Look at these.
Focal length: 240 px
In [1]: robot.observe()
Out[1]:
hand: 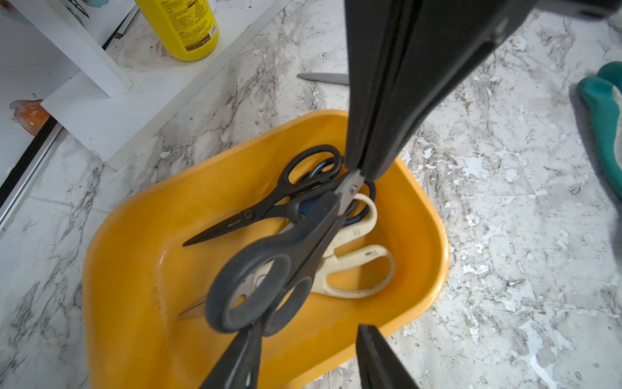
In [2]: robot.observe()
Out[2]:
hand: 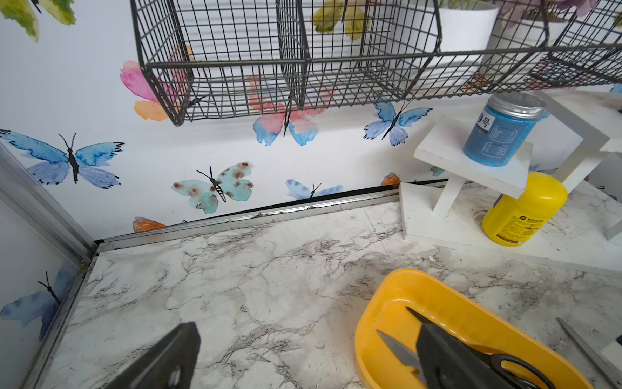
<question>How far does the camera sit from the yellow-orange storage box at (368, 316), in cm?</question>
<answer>around 30.0 cm</answer>
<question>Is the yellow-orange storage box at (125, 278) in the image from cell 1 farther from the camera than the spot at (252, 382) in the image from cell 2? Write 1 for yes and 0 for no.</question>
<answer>0</answer>
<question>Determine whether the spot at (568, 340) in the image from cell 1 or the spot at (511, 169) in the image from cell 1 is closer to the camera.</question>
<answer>the spot at (568, 340) in the image from cell 1</answer>
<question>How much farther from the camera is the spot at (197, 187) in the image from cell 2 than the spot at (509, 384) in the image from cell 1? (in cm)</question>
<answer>26.2 cm</answer>
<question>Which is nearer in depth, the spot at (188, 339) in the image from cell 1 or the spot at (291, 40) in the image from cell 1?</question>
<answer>the spot at (188, 339) in the image from cell 1</answer>
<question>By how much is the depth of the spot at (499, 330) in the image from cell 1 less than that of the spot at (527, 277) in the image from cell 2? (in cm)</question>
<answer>22.2 cm</answer>
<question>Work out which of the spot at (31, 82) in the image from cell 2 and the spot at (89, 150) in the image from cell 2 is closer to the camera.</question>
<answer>the spot at (31, 82) in the image from cell 2</answer>
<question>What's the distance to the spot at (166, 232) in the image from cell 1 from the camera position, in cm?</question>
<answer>around 22.0 cm</answer>
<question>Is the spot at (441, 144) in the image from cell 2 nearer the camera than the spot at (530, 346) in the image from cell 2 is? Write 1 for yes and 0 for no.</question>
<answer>0</answer>
